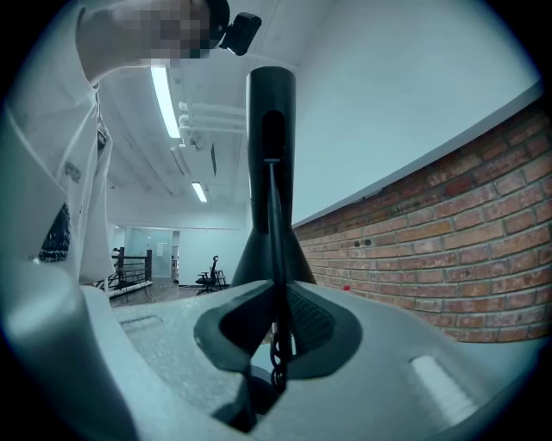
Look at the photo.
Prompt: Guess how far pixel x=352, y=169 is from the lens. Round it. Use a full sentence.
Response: In camera coordinates, pixel x=352, y=169 has a depth of 0.5 metres.

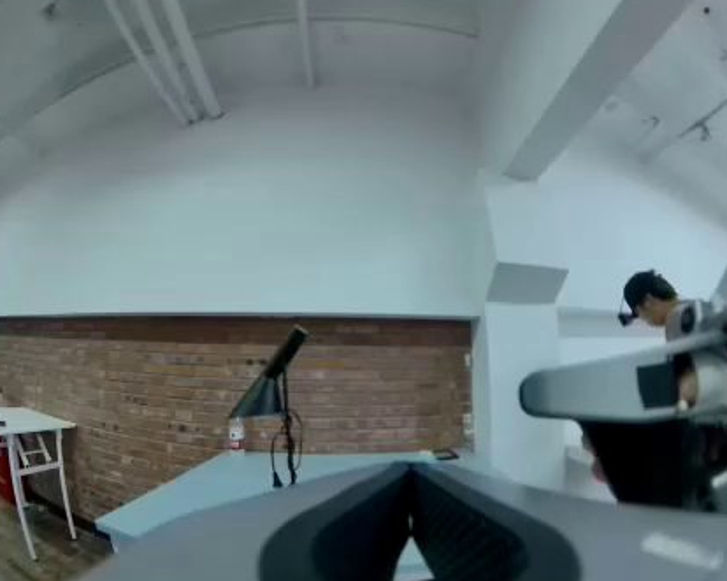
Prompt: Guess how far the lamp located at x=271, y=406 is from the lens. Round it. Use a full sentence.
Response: In camera coordinates, the lamp located at x=271, y=406 has a depth of 0.6 metres.

